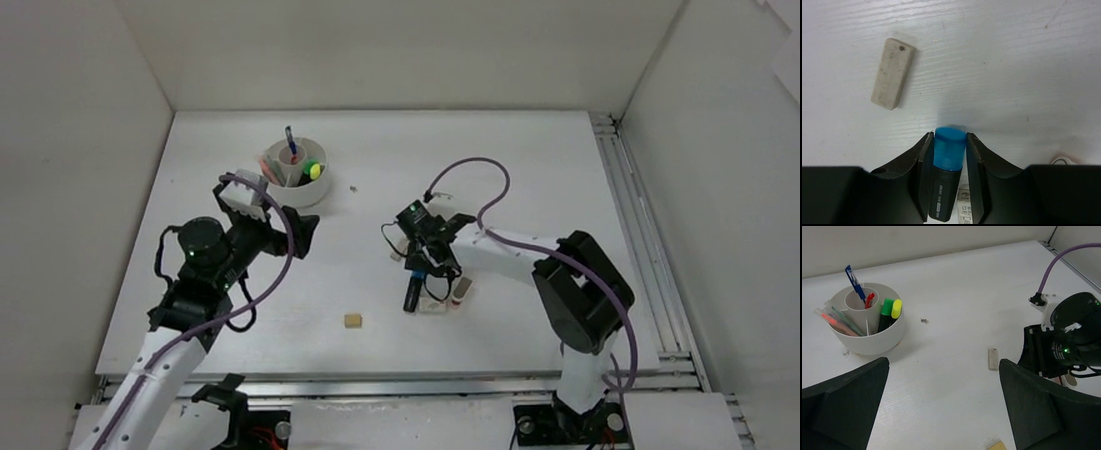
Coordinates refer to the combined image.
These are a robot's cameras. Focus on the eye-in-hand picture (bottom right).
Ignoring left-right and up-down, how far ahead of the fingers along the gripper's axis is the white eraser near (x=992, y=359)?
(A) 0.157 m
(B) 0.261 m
(A)
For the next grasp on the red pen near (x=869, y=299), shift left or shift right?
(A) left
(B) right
(A)
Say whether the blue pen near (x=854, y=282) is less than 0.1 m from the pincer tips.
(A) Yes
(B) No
(B)
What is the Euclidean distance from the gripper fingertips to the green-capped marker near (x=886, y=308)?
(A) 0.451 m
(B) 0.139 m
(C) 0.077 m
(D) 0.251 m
(D)
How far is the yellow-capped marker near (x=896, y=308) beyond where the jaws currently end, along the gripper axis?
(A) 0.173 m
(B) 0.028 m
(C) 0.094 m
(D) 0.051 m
(A)
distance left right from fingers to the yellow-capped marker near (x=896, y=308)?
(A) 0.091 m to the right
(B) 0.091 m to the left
(B)
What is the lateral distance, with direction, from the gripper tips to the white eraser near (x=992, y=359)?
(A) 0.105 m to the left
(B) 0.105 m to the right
(B)
